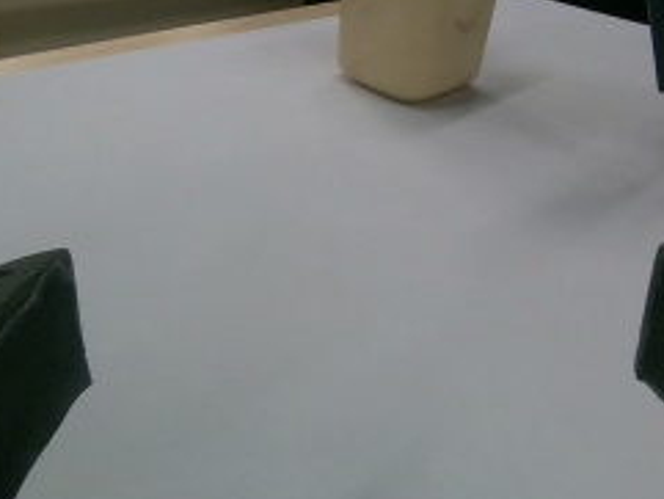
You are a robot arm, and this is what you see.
Between the surface at 461,53 and the surface at 662,329, the nearer to the camera turns out to be the surface at 662,329.
The cup @ 420,6 has a depth from the camera of 35.4 centimetres.
By my estimate, the surface at 64,494 is 16.2 centimetres from the camera.
